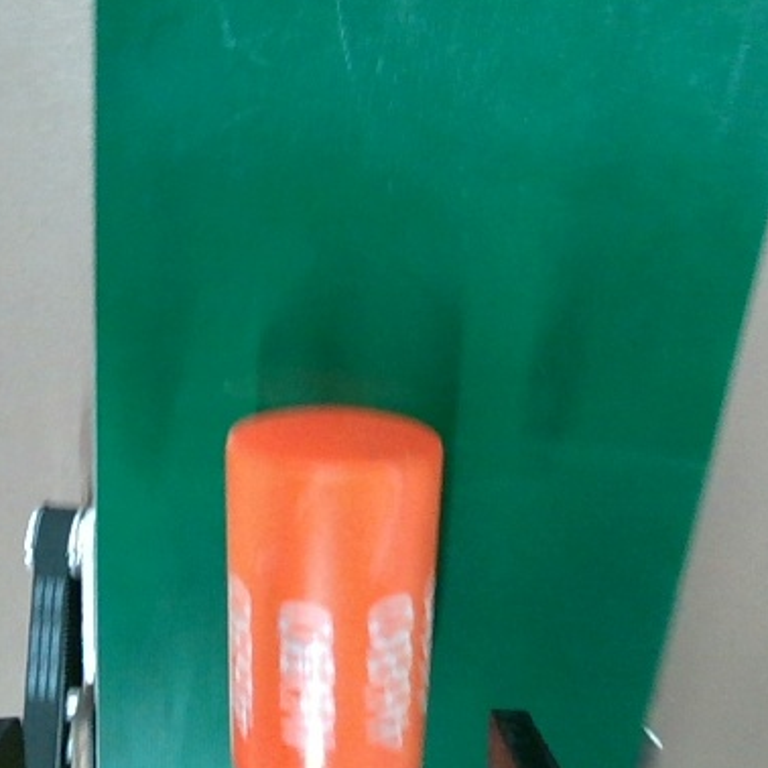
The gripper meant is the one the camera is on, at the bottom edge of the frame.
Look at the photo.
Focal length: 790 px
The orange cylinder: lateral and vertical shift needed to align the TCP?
Right: 1.5cm, up: 2.8cm
